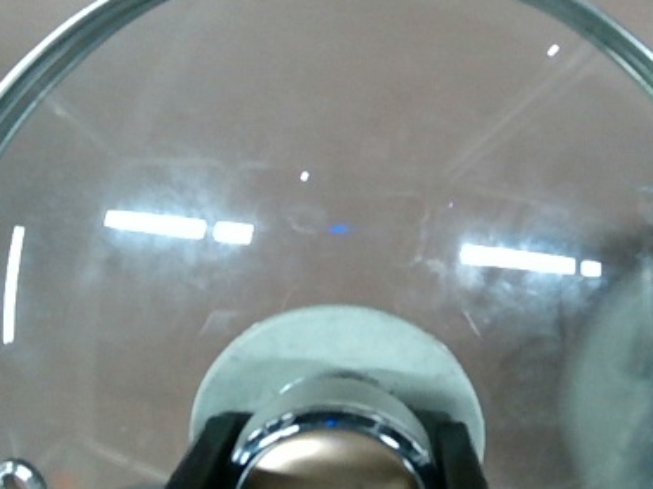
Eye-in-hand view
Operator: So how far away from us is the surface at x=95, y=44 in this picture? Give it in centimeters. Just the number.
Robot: 19.1
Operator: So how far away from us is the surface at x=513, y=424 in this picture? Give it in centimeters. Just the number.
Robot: 23.7
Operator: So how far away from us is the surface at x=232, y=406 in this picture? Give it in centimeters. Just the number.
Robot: 16.2
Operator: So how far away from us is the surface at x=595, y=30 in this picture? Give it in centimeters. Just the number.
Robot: 18.1
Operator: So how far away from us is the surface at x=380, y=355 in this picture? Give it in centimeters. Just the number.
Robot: 16.0
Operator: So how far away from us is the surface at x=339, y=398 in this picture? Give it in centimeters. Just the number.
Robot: 14.2
